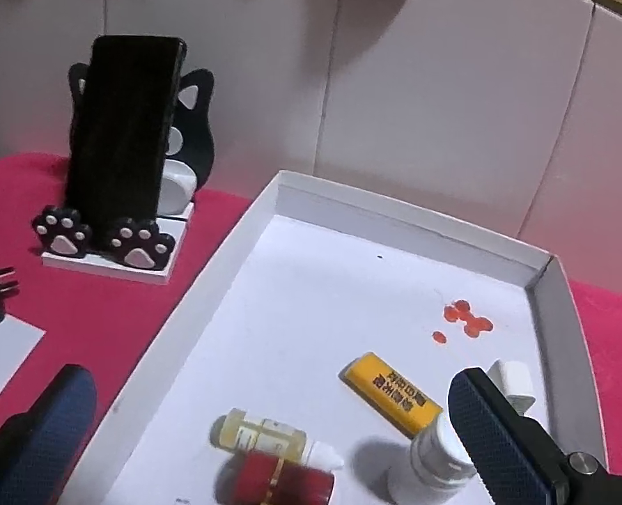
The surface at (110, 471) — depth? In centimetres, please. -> 16.5
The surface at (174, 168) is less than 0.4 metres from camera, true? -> yes
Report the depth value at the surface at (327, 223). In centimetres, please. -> 36.1
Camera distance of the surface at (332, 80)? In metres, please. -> 0.312
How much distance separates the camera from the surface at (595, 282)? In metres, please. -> 0.372
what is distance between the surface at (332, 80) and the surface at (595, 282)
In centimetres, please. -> 32.5
